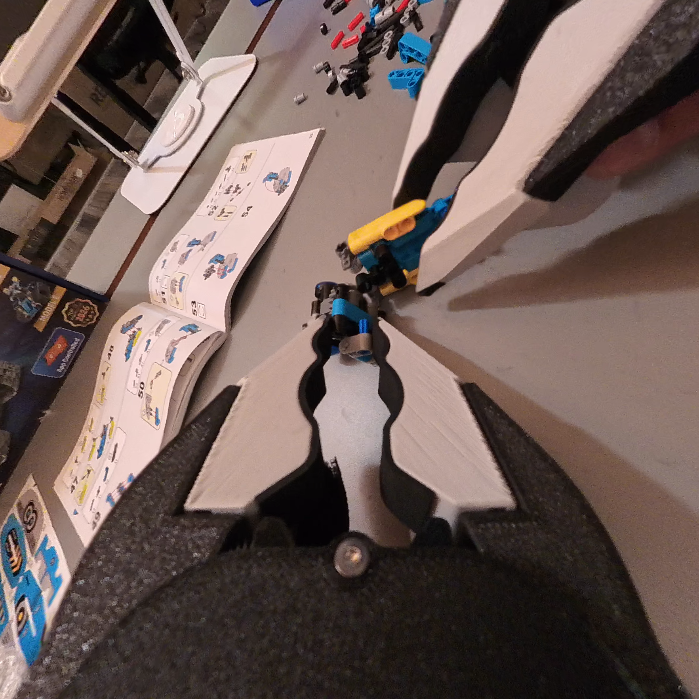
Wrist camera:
Q: Tell me: point (533, 290) or point (265, 223), which is nearer the camera?
[A] point (533, 290)
[B] point (265, 223)
A: [A]
Q: From where the camera stands, is point (494, 579) or point (509, 164) closer?
[A] point (494, 579)
[B] point (509, 164)
A: [A]
Q: Tell me if point (269, 372) is farther away than point (157, 350).
[A] No
[B] Yes
A: [A]
Q: What's the distance from my viewpoint to point (373, 102)?
[A] 109.6 cm
[B] 51.4 cm
[C] 233.5 cm
[D] 24.1 cm
A: [D]
